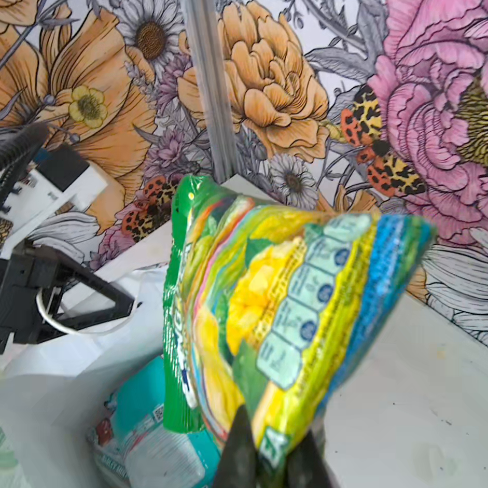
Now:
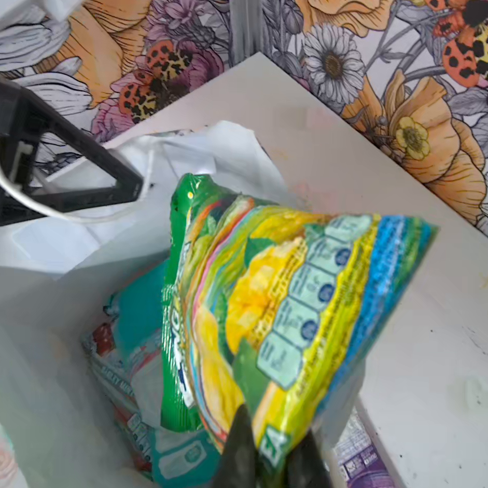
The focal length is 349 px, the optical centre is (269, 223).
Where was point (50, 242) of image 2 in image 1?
[68, 352]
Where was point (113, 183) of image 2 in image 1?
[113, 305]
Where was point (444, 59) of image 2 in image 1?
[368, 178]
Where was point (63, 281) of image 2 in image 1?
[75, 383]
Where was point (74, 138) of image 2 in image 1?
[87, 278]
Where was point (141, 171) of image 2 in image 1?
[133, 294]
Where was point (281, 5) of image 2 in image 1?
[250, 141]
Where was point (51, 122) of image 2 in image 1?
[73, 272]
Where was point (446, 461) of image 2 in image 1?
out of view
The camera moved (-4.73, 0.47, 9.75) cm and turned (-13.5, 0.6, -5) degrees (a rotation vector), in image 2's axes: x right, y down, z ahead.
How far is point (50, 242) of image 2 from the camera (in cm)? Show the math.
Same point in image 1: (68, 352)
Lens distortion: small, but non-square pixels can throw off triangulation
Depth by eye ≈ 21.3 cm
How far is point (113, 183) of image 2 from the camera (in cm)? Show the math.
Same point in image 1: (113, 305)
Lens distortion: small, but non-square pixels can throw off triangulation
Depth by eye ≈ 21.7 cm
